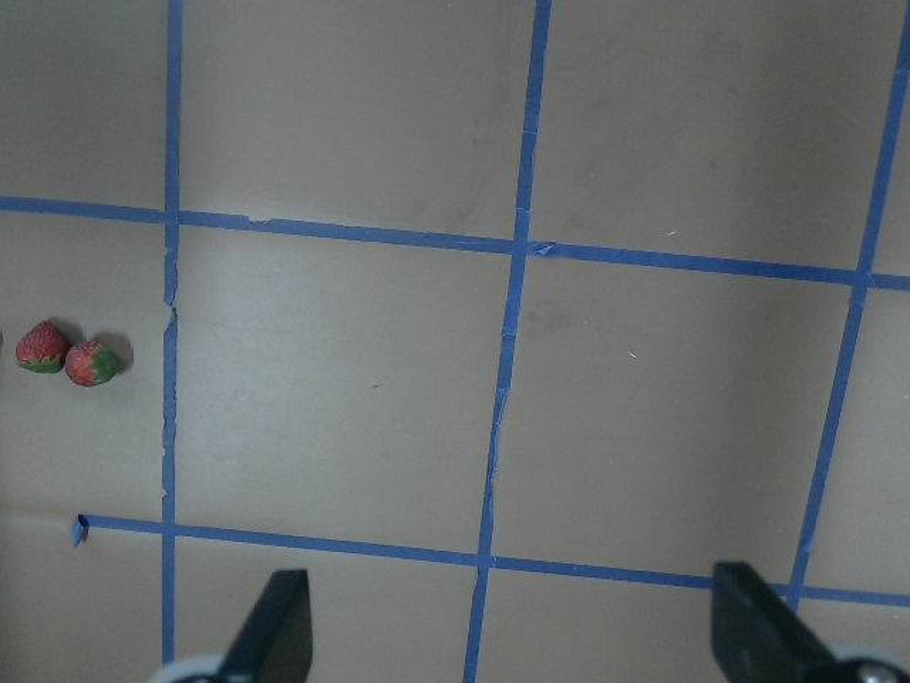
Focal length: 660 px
(1) Find the offset of the red strawberry at pixel column 43, row 349 from the fingertip point, expressed in the gripper frame. Reply in plain English.
Solution: The arm brings its fingertips to the red strawberry at pixel column 43, row 349 by translating the gripper 12.0 inches left, 0.9 inches up and 11.8 inches forward.
